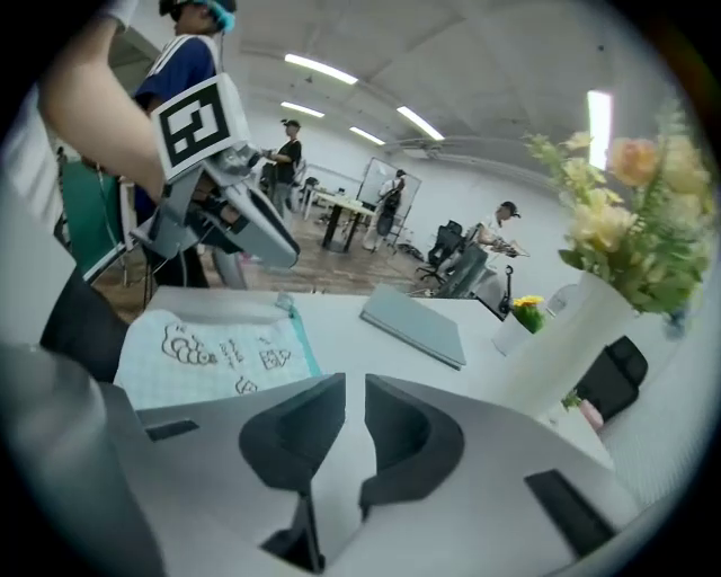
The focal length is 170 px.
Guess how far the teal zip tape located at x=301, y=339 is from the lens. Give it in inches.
It's 7.9 in away.

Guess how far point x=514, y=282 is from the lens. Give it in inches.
It's 98.3 in away.

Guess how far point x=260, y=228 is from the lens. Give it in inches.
It's 5.6 in away.

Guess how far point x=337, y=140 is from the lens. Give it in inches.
It's 156.4 in away.

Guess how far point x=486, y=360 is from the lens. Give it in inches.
It's 12.7 in away.

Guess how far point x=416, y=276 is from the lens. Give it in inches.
It's 113.9 in away.

